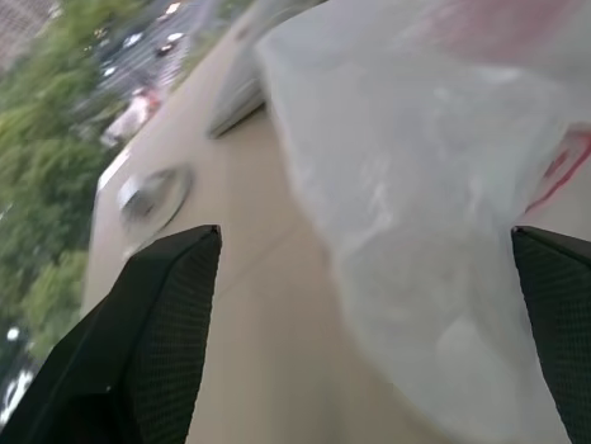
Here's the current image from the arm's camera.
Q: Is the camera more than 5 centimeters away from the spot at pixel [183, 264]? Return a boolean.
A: true
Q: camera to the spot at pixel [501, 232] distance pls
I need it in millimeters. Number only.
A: 102
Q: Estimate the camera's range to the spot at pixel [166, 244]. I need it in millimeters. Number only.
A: 84
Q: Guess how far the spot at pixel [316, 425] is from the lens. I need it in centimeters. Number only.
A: 19.7
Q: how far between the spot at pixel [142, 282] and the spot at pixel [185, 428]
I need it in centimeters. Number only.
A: 2.3
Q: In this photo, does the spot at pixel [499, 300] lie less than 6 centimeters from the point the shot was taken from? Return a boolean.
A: false
